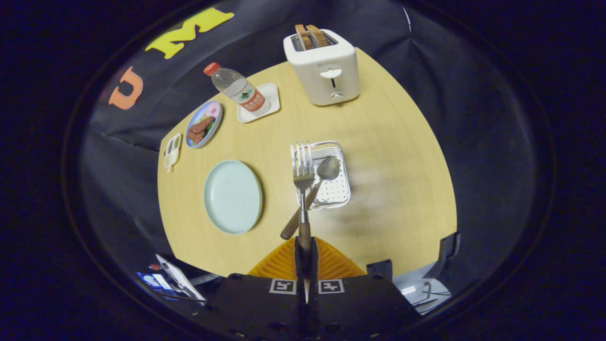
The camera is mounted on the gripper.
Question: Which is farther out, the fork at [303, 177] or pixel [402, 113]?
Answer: That's pixel [402, 113].

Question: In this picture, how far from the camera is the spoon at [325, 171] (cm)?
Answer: Around 27.9 centimeters.

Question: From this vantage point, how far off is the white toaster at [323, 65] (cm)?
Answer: 19.1 centimeters.

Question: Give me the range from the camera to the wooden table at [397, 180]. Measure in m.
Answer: It's about 0.266 meters away.

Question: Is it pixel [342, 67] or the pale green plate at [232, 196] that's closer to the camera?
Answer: Pixel [342, 67], it seems.

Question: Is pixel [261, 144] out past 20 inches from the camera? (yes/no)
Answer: no

